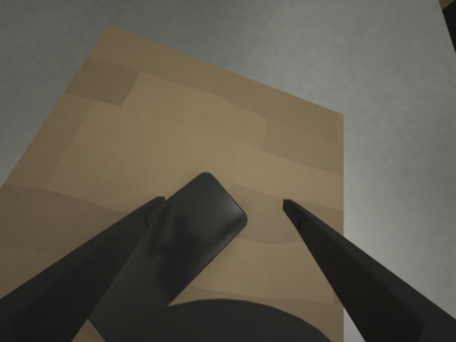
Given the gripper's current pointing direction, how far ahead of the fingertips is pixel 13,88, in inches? 2.3 in
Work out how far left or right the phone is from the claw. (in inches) 2.0 in left
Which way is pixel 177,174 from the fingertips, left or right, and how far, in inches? 2.1 in left
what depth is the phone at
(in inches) 6.8 in
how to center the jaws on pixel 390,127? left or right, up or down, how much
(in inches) 11.5 in right, 2.6 in up
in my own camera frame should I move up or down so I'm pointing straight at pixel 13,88 Up
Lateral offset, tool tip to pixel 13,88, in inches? 8.8 in left
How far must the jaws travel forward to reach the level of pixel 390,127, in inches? 6.9 in
